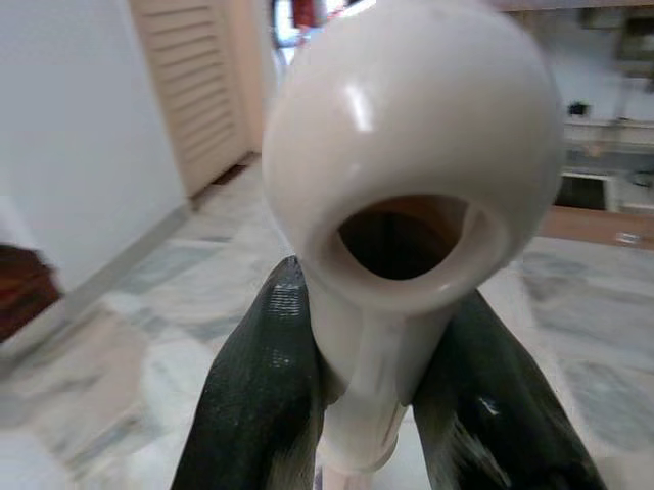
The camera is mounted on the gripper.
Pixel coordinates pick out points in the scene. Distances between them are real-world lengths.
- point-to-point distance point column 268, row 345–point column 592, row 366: 42.9 inches.
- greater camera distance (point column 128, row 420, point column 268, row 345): Point column 128, row 420.
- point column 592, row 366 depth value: 36.8 inches.
